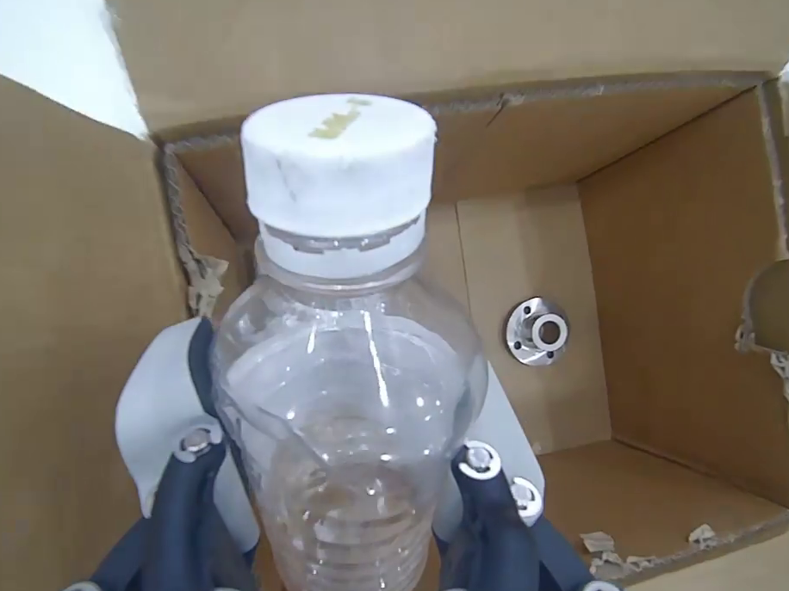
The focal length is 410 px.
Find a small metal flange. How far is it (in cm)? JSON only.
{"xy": [539, 329], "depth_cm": 34.9}
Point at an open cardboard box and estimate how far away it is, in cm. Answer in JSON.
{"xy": [679, 310], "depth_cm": 26.7}
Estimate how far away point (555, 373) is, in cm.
35.3
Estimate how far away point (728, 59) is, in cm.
17.9
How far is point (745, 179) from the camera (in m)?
0.212
